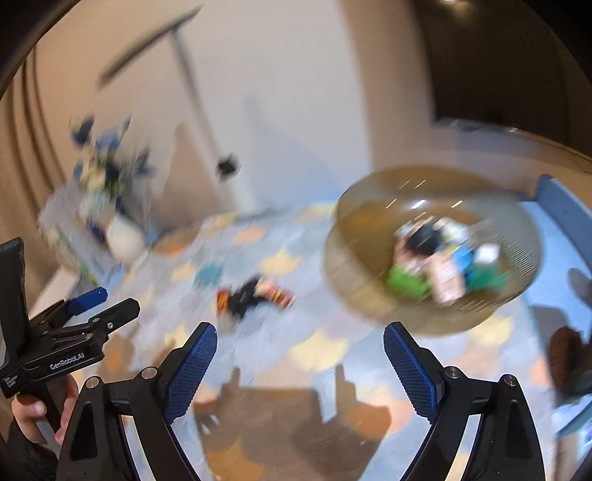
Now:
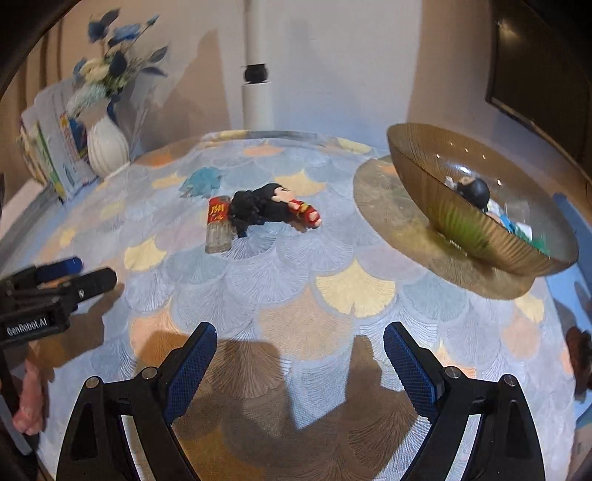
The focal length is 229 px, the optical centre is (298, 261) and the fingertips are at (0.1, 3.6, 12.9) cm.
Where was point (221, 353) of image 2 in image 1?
[225, 397]
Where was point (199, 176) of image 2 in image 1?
[205, 271]
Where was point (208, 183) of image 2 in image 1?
[213, 276]
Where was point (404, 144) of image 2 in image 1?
[361, 204]
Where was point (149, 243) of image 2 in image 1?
[180, 328]
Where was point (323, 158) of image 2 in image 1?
[298, 231]
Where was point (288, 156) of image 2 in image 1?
[269, 237]
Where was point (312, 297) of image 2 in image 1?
[289, 360]
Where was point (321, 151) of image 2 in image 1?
[297, 224]
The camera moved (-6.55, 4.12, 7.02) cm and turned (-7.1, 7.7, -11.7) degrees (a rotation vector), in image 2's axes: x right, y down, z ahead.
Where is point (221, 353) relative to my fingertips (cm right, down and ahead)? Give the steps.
In image 1: (225, 397)
Lens distortion: too large to triangulate
Estimated depth ≈ 12.6 cm
Right of the camera ≈ -4.7 cm
Down from the camera ≈ 5.6 cm
From the fingertips = (right, down, depth) − fingertips = (-4.7, 5.6, 12.6) − (0.1, 3.6, 12.9) = (-4.8, 2.0, -0.3) cm
Would closing now pinch that exact spot? no
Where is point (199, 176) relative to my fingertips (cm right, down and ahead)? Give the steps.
In image 1: (205, 271)
Lens distortion: too large to triangulate
Estimated depth ≈ 23.3 cm
Right of the camera ≈ -11.4 cm
Down from the camera ≈ -9.9 cm
From the fingertips = (right, down, depth) − fingertips = (-11.4, -9.9, 23.3) − (0.1, 3.6, 12.9) = (-11.5, -13.5, 10.4) cm
Would closing now pinch that exact spot? no
